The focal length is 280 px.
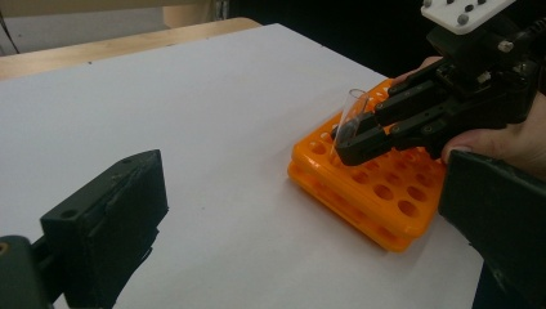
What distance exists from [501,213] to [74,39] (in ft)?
7.493

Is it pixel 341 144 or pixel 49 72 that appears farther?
pixel 49 72

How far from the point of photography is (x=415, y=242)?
0.850 feet

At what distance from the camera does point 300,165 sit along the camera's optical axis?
25.0 cm

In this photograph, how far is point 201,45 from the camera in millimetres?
475

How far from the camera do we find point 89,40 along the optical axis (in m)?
1.799

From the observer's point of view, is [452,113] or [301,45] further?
[301,45]

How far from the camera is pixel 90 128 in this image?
0.290 metres

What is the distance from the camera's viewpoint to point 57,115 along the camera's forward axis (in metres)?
0.295

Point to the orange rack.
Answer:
(359, 193)

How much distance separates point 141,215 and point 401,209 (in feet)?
0.690

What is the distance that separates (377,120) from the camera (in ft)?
0.807

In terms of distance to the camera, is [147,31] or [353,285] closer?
[353,285]

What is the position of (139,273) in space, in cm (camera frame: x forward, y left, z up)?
(19.6, 9.4, -8.4)

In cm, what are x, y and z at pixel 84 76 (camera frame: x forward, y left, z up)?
(35.3, 24.0, 9.9)

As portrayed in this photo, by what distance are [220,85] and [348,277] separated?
0.294 metres

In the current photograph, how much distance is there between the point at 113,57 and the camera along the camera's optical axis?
0.437m

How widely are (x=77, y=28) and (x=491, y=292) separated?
2.437 meters
